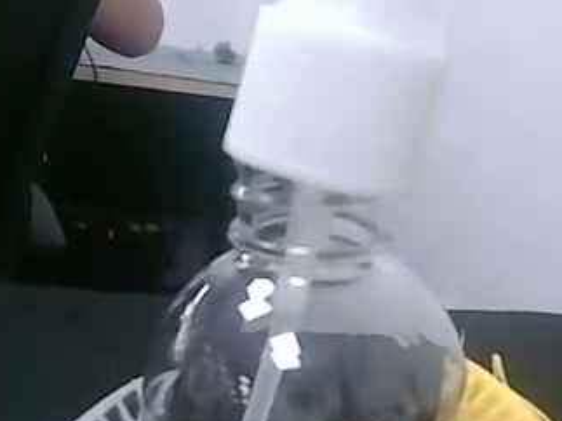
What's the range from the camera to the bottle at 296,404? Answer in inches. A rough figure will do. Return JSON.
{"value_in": 4}
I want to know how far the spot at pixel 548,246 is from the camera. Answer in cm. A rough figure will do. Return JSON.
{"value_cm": 115}
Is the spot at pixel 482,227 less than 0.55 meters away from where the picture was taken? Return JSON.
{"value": false}
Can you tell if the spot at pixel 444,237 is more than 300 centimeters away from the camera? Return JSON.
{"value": false}
